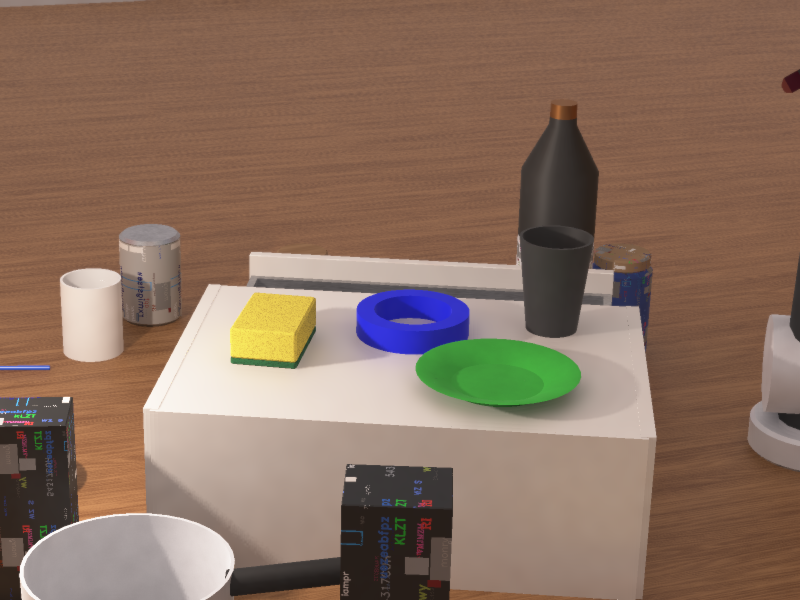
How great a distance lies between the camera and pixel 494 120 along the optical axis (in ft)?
9.901

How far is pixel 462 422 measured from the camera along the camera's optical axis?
1481 millimetres

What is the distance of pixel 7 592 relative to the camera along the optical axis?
1.485 meters

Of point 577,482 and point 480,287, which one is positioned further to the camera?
point 480,287

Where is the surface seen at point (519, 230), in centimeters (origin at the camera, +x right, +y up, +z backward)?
(13.7, 8.0, -195.7)

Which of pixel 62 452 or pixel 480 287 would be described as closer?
pixel 62 452

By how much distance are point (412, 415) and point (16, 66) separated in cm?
203.6

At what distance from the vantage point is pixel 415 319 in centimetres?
170.2

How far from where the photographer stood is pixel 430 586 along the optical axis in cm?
124.2

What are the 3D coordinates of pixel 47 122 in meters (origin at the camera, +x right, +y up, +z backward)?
(-0.605, 0.305, -2.934)

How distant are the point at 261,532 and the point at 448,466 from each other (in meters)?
0.181

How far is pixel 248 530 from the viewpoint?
4.993 feet

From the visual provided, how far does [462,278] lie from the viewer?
190.0 cm

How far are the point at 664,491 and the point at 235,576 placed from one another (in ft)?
1.749

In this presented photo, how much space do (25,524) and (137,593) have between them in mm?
112

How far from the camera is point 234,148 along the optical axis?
2.814 metres
